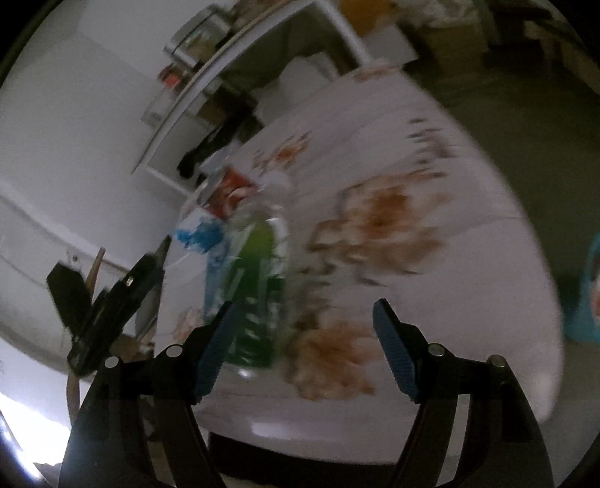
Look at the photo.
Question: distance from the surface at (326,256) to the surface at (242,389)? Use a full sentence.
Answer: The Euclidean distance from the surface at (326,256) to the surface at (242,389) measures 6.9 inches.

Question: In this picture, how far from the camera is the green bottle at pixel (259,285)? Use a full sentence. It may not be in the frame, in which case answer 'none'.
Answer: Measured from the camera, the green bottle at pixel (259,285) is 7.8 inches away.

